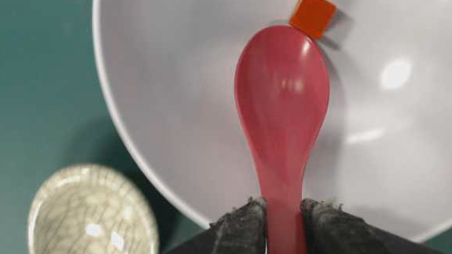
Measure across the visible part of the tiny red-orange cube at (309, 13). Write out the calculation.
Actual size ~ 1.4 cm
Edges: (296, 6), (328, 23)
Size in pixels = sqrt((328 - 296)**2 + (23 - 6)**2) = 36 px
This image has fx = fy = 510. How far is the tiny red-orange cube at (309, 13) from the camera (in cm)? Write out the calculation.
Distance = focal length * actual size / size in pixels = 510 * 1.4 / 36 = 19.8 cm
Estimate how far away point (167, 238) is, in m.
0.262
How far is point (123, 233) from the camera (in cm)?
25.4
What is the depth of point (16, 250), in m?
0.276
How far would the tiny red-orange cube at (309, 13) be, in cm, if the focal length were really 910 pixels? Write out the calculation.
Distance = focal length * actual size / size in pixels = 910 * 1.4 / 36 = 35.4 cm
